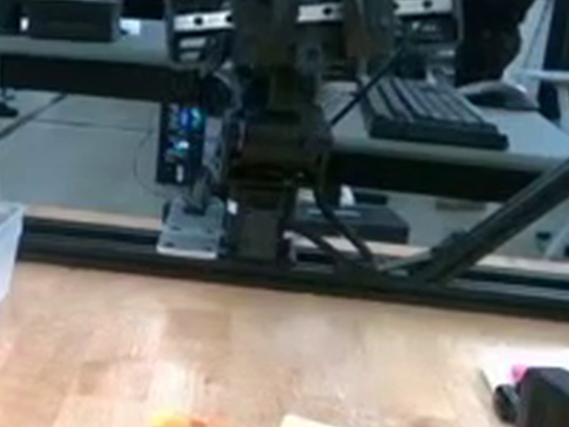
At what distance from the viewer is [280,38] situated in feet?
1.902

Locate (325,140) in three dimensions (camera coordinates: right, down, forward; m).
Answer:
(0.029, -0.057, 0.748)

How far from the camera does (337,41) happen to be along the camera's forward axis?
60.8cm

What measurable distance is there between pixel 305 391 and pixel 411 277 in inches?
8.56

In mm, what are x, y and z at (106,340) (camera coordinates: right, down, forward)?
(-123, 87, 620)

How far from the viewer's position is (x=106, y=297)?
2.296 feet

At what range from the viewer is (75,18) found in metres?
1.153

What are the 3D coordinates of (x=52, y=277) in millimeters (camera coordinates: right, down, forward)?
(-188, 52, 727)

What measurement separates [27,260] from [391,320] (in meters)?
0.301

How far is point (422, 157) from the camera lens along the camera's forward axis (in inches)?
43.69

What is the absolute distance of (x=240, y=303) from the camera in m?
0.725

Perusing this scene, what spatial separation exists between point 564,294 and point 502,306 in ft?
0.190

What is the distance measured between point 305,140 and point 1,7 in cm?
60.0

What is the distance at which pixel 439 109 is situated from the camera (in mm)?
1212

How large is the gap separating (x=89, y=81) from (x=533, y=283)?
597 millimetres

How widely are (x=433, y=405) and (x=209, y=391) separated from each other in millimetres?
141

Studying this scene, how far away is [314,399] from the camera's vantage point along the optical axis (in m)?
0.577

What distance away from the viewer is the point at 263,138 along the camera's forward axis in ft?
2.410
